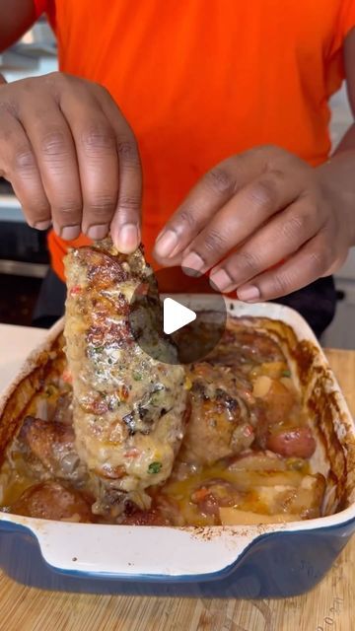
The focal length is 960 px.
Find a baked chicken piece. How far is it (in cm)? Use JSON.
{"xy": [119, 379], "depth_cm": 54.2}
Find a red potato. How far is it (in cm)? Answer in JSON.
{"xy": [52, 503], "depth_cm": 54.6}
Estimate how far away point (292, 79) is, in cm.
70.3
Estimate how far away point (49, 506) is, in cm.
54.5
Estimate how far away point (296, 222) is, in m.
0.52
